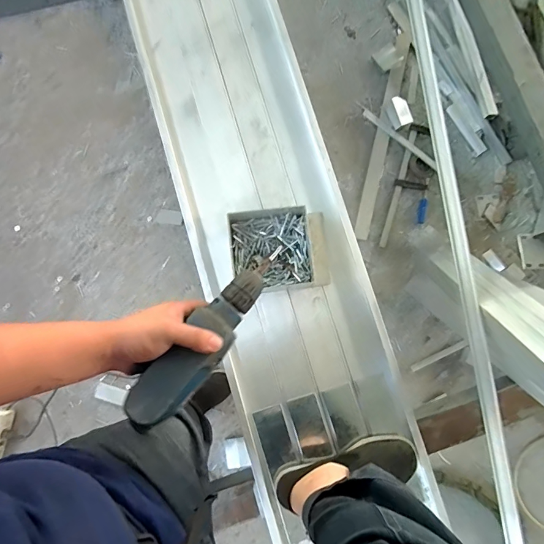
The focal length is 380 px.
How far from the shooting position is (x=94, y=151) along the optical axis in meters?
1.395

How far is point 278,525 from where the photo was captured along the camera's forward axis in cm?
72.5

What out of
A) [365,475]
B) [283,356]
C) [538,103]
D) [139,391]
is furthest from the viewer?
[538,103]

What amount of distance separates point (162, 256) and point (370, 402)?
2.937 feet

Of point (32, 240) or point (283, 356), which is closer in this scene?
point (283, 356)

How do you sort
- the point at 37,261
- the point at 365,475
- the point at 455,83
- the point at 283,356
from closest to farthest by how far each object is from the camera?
the point at 365,475, the point at 283,356, the point at 37,261, the point at 455,83

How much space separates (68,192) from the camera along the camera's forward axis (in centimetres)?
135.9

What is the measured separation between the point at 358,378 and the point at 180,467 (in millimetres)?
376

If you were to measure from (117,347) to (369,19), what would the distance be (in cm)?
168.0

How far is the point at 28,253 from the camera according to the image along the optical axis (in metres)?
1.322

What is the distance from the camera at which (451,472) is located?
127.7 cm

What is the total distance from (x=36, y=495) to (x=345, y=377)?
22.03 inches

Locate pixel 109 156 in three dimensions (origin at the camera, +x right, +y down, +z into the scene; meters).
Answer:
(-0.590, -0.419, 1.384)

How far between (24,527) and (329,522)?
0.380 metres

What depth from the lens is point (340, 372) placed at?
2.461 feet

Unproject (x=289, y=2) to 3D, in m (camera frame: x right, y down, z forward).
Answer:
(0.071, -1.102, 1.558)

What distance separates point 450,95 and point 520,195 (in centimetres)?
46.3

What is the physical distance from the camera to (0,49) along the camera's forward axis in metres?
1.389

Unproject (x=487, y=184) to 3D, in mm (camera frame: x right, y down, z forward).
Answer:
(804, -328, 1424)

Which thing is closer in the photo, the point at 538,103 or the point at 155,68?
the point at 155,68

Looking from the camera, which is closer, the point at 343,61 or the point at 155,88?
the point at 155,88

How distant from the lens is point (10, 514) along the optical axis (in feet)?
0.850

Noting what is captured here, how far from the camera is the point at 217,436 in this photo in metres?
1.266
